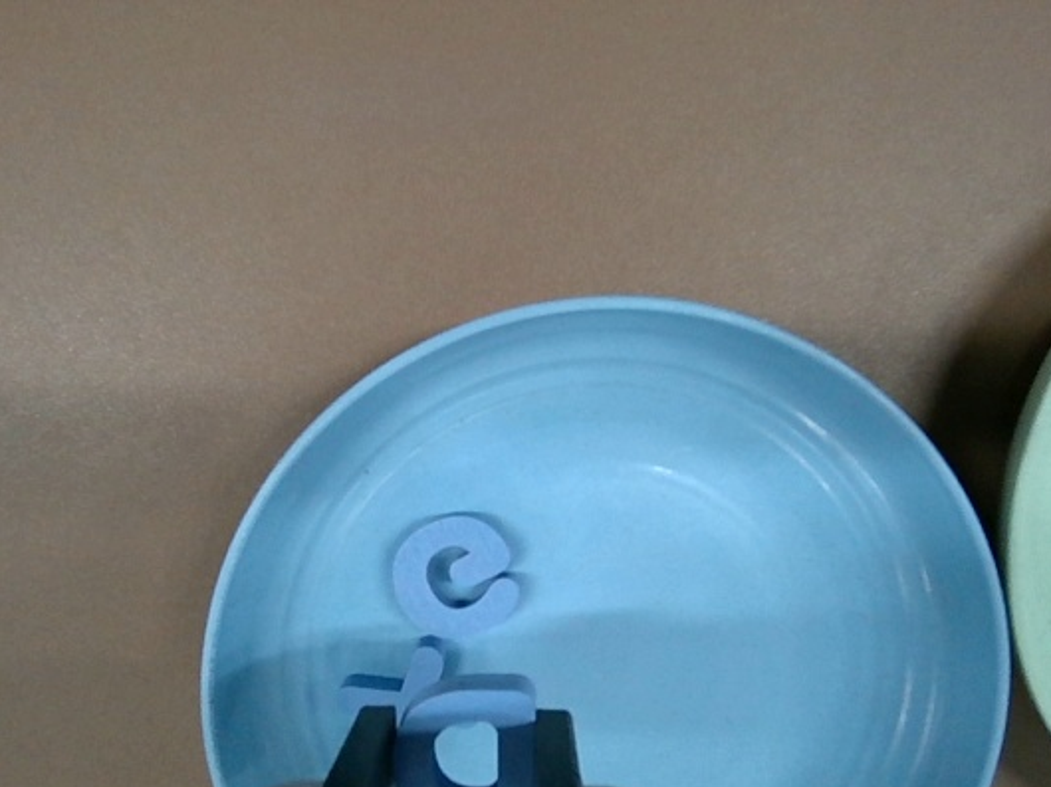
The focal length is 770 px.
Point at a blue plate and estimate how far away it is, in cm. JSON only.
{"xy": [758, 615], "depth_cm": 20.6}
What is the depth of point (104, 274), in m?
0.194
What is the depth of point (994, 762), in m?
0.188
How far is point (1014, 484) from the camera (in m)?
0.180
